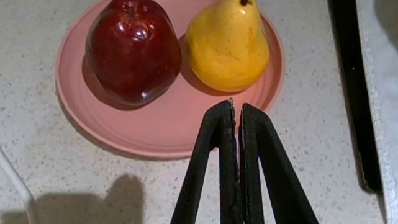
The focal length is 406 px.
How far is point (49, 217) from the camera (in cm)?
31.3
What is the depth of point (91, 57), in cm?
31.0
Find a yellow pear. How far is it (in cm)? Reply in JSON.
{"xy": [227, 42], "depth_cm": 30.6}
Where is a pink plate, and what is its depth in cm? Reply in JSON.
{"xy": [160, 127], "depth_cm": 34.6}
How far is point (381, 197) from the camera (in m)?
0.31
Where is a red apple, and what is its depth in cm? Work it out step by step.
Pixel: (133, 49)
Opposite edges: (98, 16), (171, 83)
Size in pixels = √((171 − 98)² + (83 − 16)²) = 99 px
True size ≈ 7.5 cm
Distance from the camera = focal length × true size ÷ size in pixels = 406 × 7.5 ÷ 99 = 30.8 cm
